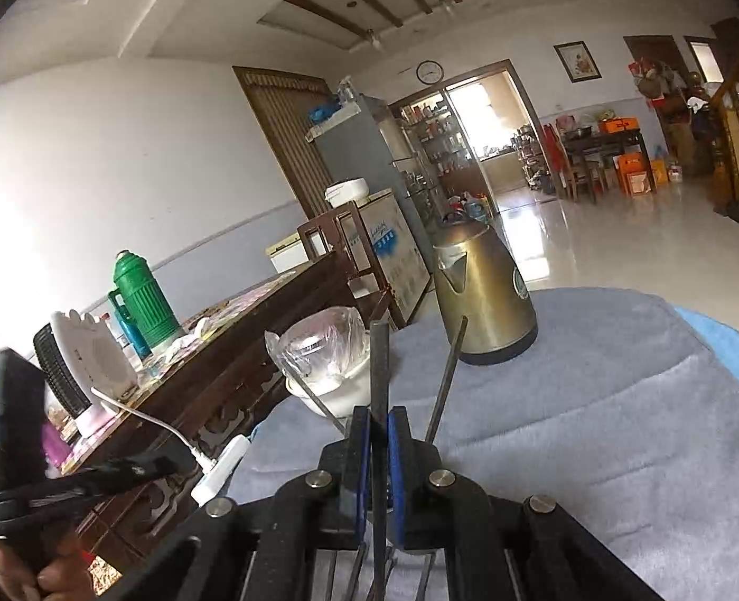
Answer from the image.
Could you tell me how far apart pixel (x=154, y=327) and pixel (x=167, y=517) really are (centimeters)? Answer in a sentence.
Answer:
As the crow flies, pixel (x=154, y=327) to pixel (x=167, y=517) is 56.6 cm.
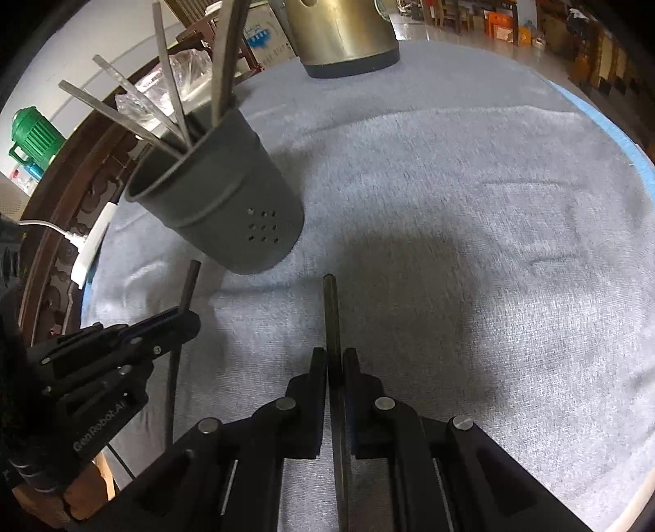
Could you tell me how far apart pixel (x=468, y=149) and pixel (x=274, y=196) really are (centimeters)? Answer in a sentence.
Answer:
As the crow flies, pixel (x=468, y=149) to pixel (x=274, y=196) is 15.8 cm.
